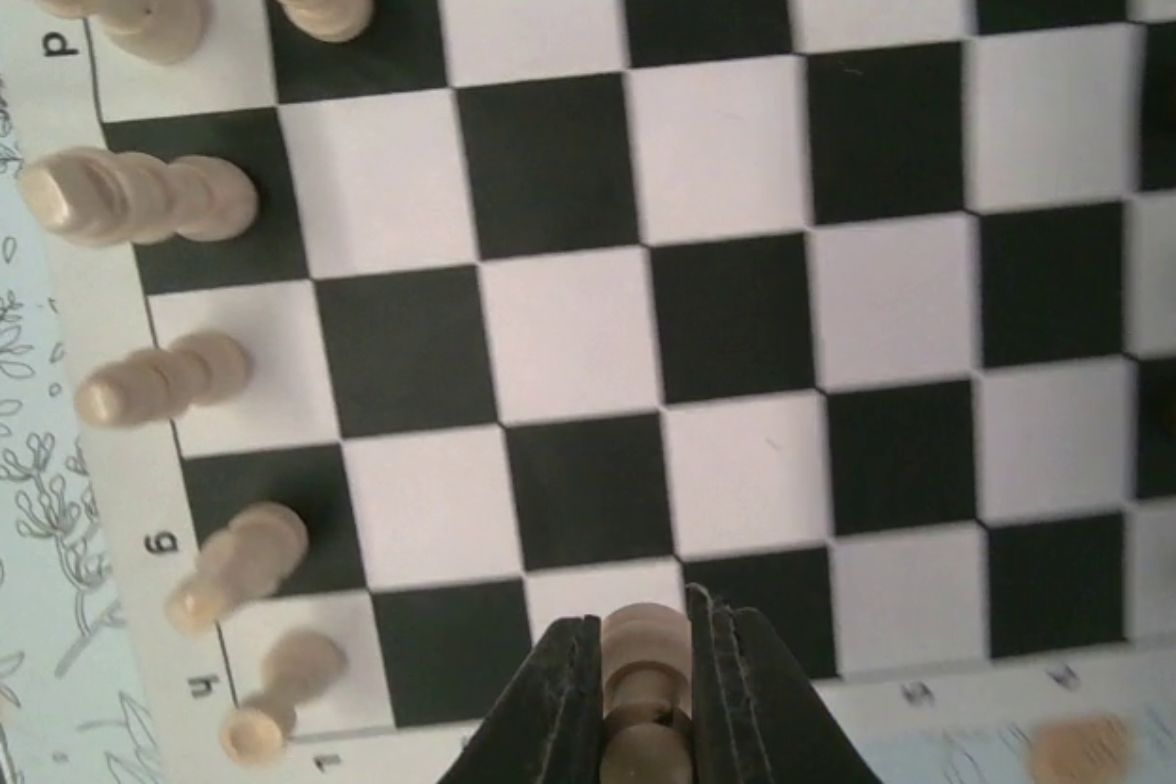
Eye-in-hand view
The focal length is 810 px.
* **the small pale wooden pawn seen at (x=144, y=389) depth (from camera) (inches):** 5.8
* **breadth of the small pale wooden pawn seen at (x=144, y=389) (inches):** 0.5
